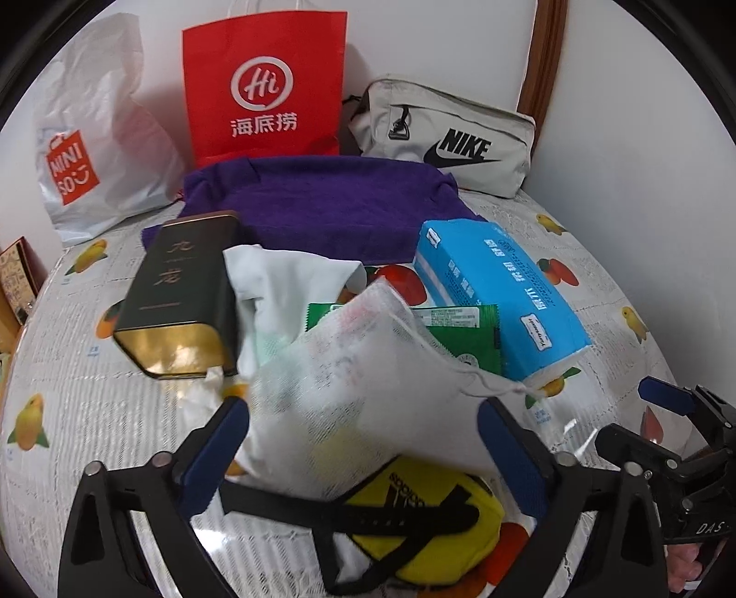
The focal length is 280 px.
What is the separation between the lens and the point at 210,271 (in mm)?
158

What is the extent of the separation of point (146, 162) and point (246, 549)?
1.403 feet

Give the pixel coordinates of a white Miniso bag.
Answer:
(92,152)

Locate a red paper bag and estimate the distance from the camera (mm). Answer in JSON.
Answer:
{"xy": [267, 88], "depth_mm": 268}

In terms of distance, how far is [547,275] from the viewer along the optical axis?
0.299 m

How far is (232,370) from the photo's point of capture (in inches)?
7.02

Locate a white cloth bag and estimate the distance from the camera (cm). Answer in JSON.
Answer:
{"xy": [285, 285], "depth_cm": 17.2}

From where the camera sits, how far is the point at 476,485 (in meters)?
0.124

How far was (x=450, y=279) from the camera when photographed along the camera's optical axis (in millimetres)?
210

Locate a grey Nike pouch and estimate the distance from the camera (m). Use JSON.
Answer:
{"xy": [446, 138], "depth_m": 0.364}

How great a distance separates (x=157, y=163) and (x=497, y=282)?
1.420 feet

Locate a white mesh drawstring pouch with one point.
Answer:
(364,377)

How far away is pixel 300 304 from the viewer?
18.3 cm

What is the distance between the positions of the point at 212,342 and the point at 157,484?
0.359 feet

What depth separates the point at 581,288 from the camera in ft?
0.975

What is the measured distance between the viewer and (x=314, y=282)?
0.189 m

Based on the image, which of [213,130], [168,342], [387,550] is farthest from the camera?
[213,130]

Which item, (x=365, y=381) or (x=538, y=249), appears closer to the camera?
(x=365, y=381)

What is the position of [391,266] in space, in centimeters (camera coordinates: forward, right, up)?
(26.9, 2.7, 5.1)

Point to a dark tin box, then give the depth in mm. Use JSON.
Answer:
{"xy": [184, 295], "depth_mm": 143}

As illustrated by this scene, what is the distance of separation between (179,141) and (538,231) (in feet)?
1.942

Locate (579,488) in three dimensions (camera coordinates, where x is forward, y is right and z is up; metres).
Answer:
(0.048, 0.057, -0.045)

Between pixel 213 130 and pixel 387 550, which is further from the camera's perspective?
pixel 213 130
